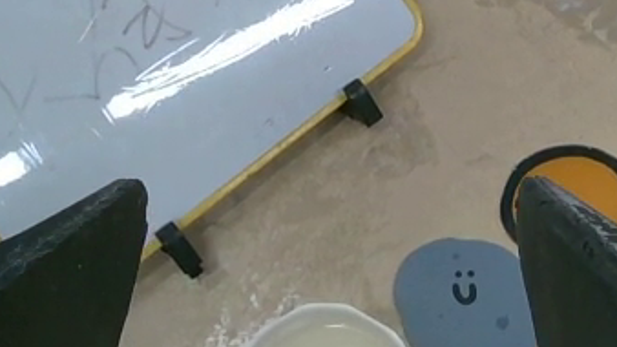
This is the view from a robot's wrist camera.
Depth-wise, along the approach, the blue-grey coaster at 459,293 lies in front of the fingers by 111 millimetres.
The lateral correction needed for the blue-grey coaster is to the right.
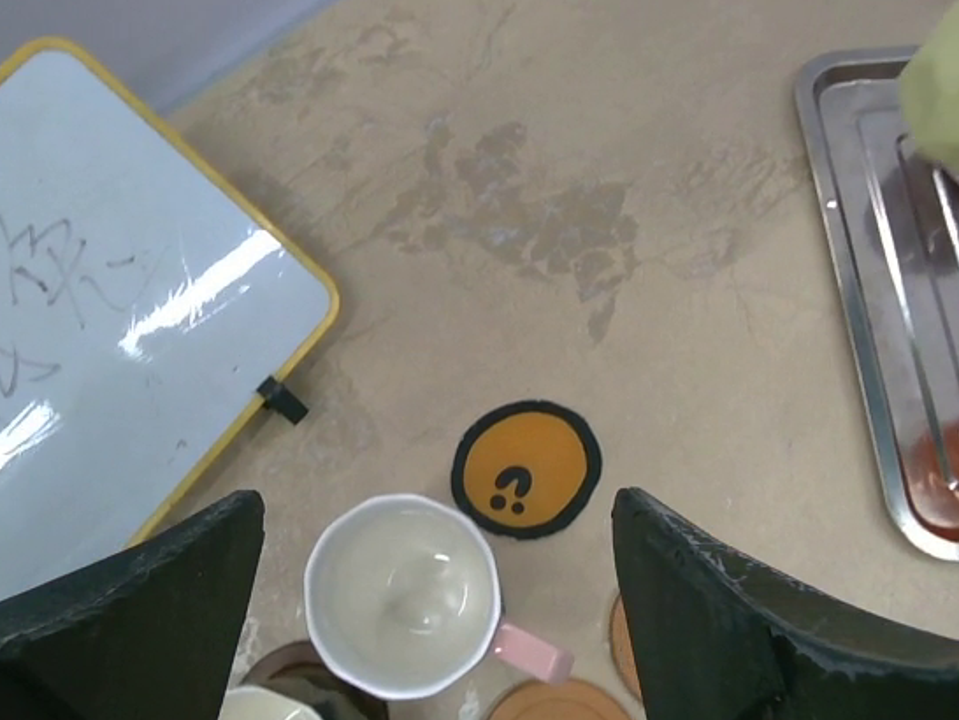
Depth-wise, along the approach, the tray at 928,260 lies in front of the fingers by 274 millimetres.
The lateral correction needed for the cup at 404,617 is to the left.
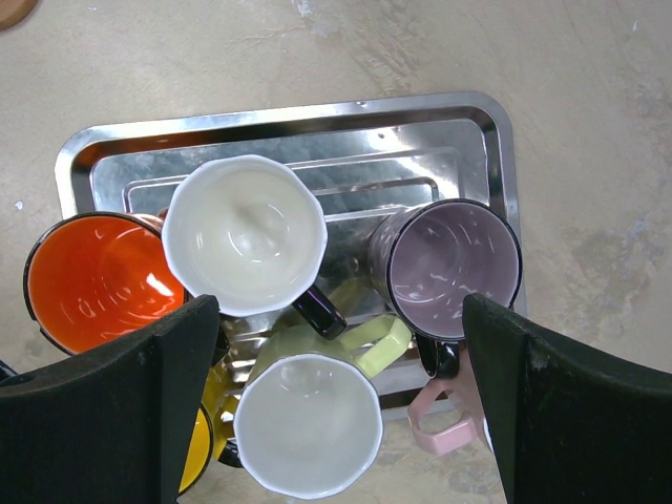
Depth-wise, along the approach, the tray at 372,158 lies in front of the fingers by 189 millimetres.
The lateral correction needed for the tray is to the right.
